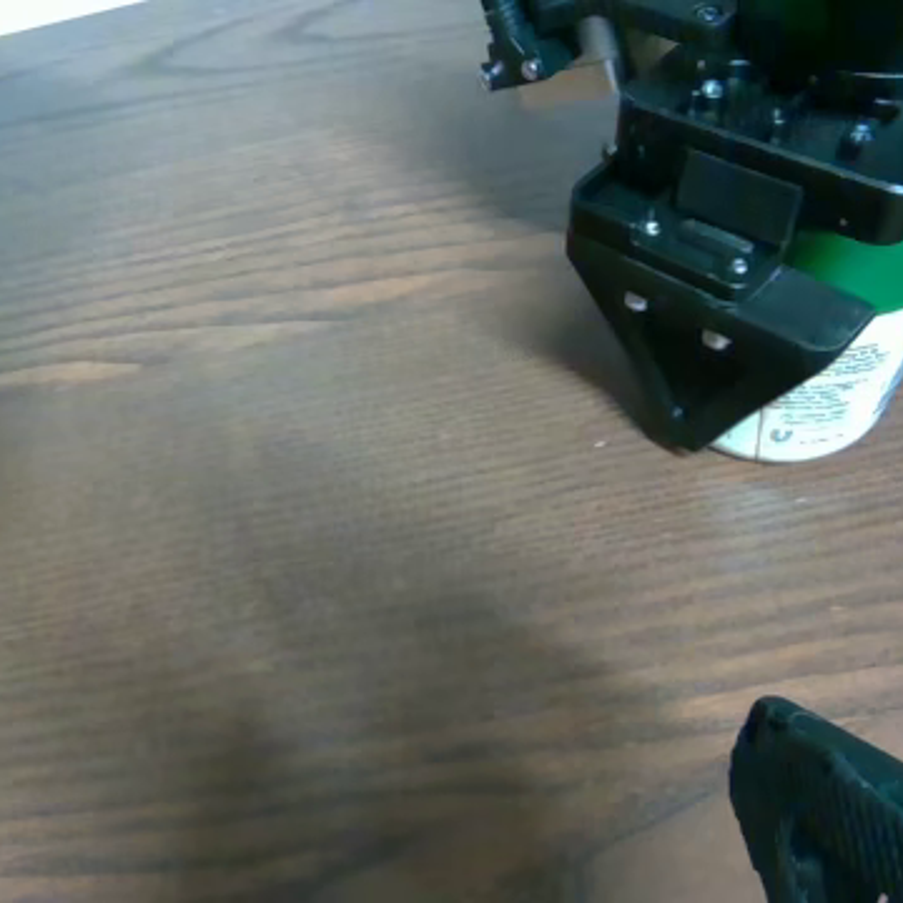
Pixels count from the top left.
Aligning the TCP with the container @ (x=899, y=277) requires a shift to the right.
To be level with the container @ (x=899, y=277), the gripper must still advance 11 cm.
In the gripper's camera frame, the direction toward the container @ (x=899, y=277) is up.
